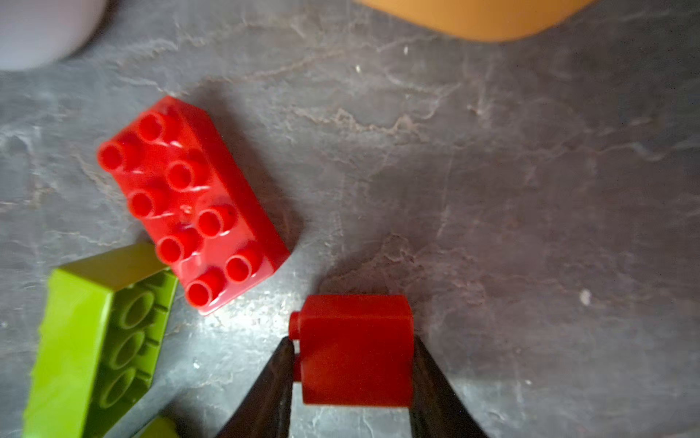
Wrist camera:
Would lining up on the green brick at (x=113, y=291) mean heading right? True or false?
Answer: False
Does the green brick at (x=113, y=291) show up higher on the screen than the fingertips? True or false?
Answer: True
